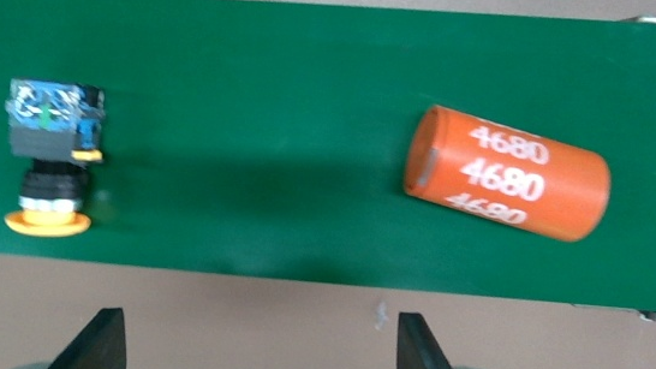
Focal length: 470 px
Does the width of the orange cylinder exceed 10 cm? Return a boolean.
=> false
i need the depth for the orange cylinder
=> The depth is 21.3 cm.
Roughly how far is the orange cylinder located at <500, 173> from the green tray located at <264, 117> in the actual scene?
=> I get 11.8 cm.
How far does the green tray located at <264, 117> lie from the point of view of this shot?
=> Roughly 24.4 cm.
